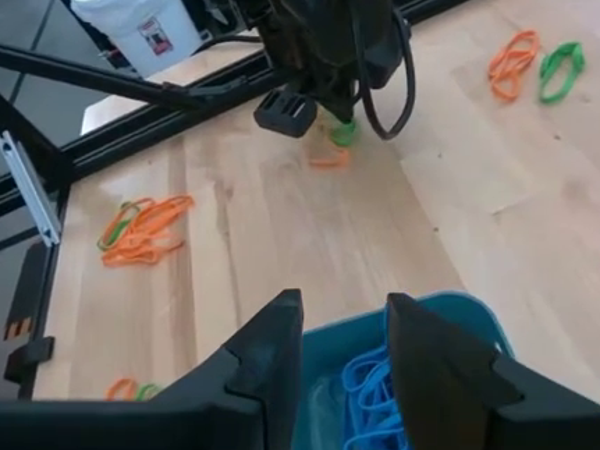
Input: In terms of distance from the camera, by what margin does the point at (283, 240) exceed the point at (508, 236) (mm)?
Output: 82 mm
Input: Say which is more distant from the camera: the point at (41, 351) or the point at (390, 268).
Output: The point at (41, 351)
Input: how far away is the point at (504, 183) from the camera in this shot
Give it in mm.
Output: 392 mm
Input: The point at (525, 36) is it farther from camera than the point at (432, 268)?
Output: Yes
